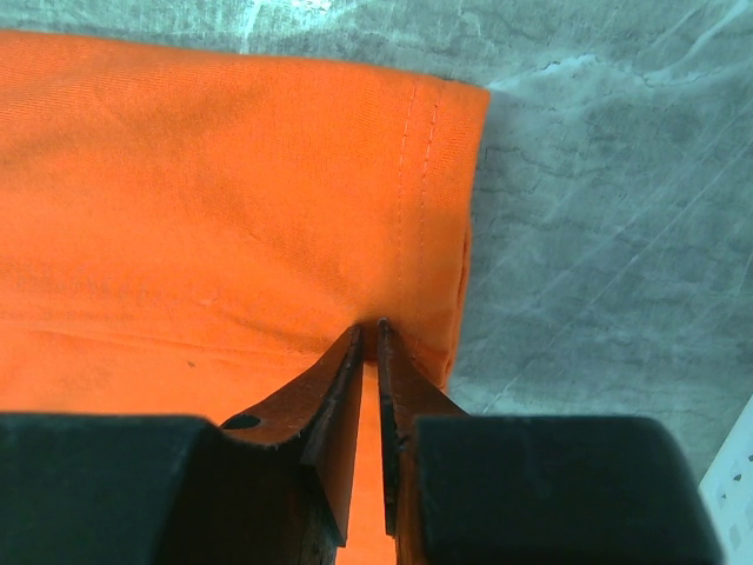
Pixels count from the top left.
Query: What's the along-axis gap between the gripper tips and the cloth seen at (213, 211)? Tell me briefly.
Result: Roughly 0.7 inches ahead of the tips.
Query: lateral offset of the cloth from the end effector's fingertips. Tell me briefly.
Result: Maybe 1.8 inches left.
